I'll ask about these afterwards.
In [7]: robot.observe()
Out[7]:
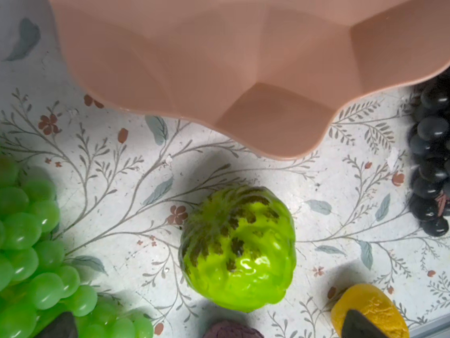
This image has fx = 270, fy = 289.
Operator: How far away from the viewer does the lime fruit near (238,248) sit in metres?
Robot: About 0.141 metres
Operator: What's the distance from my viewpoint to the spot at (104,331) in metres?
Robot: About 0.180 metres
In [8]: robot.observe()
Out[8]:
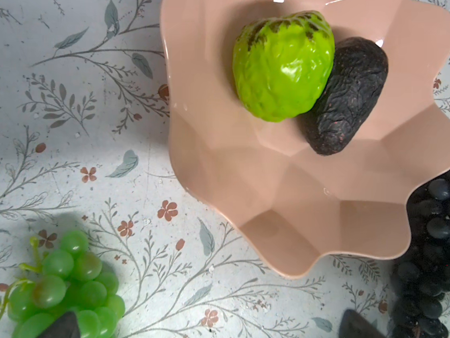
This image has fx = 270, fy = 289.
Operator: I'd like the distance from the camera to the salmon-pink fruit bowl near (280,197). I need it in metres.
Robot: About 0.232 metres
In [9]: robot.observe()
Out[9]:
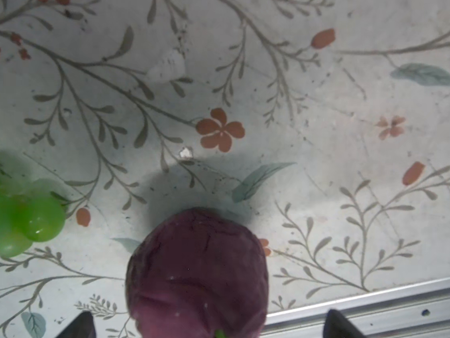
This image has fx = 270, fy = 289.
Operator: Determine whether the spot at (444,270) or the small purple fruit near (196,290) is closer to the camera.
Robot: The small purple fruit near (196,290)
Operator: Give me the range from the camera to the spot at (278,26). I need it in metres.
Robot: About 0.096 metres
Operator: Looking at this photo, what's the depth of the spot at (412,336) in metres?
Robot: About 0.183 metres
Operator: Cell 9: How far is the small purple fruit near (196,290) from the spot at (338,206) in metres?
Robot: About 0.080 metres
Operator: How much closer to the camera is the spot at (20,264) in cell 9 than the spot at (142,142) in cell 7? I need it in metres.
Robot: 0.041 metres
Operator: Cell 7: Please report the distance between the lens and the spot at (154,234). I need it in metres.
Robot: About 0.199 metres
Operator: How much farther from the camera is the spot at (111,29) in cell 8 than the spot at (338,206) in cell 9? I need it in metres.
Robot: 0.080 metres
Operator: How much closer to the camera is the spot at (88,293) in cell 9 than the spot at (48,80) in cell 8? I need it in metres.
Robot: 0.041 metres
